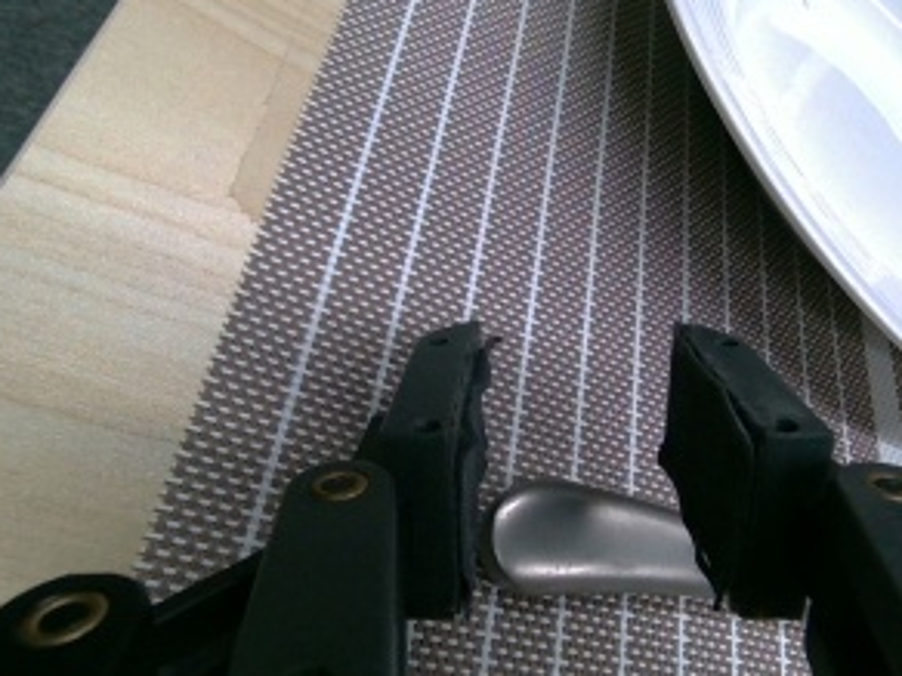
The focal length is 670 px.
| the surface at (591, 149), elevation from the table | 0.0 inches. |
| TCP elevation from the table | 0.7 inches. |
